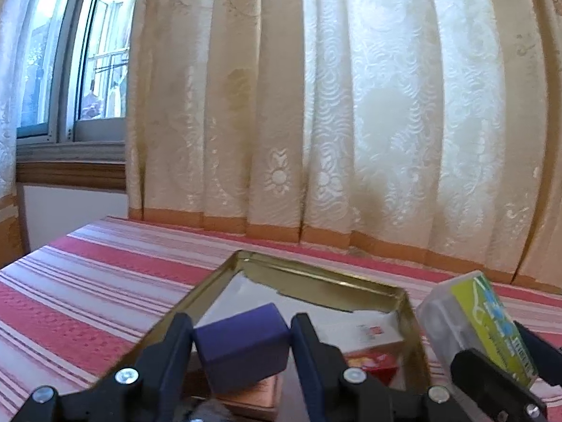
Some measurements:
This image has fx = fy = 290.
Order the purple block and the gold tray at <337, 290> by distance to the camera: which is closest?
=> purple block
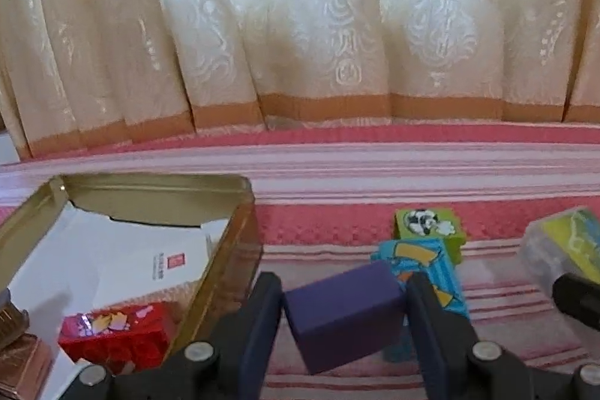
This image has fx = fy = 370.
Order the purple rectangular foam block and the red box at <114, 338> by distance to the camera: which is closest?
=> purple rectangular foam block
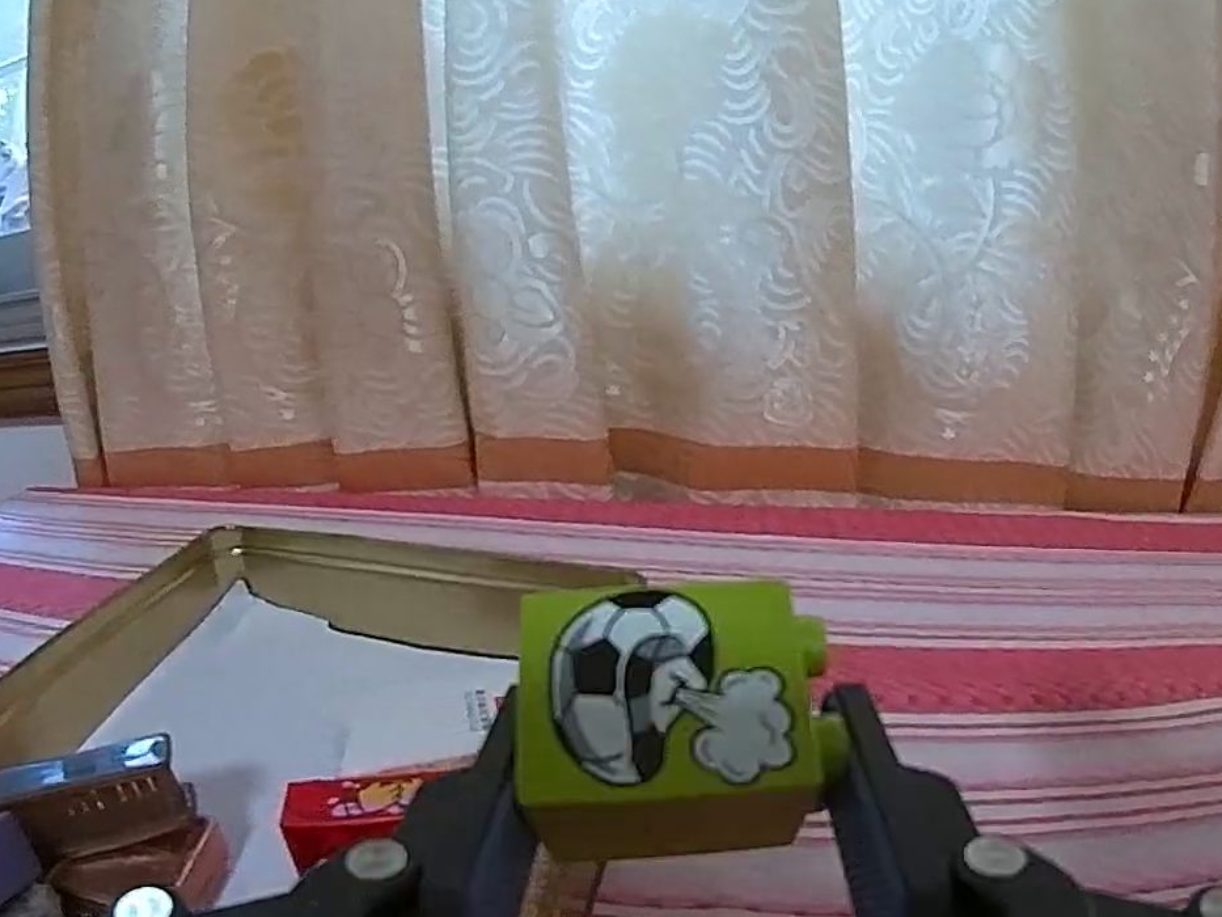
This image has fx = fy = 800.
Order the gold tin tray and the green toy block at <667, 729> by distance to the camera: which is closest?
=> green toy block
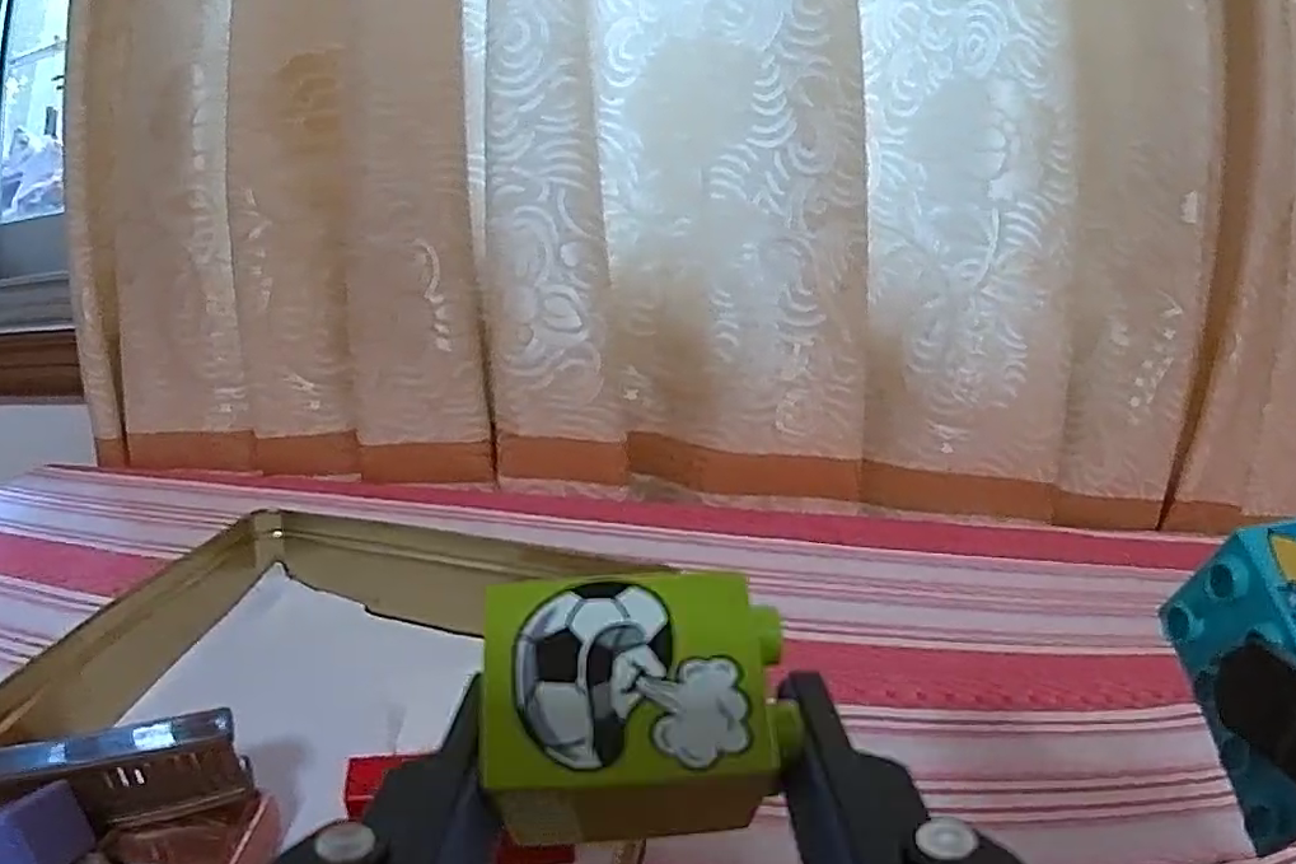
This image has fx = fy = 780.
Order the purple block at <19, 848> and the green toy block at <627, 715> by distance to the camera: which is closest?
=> green toy block
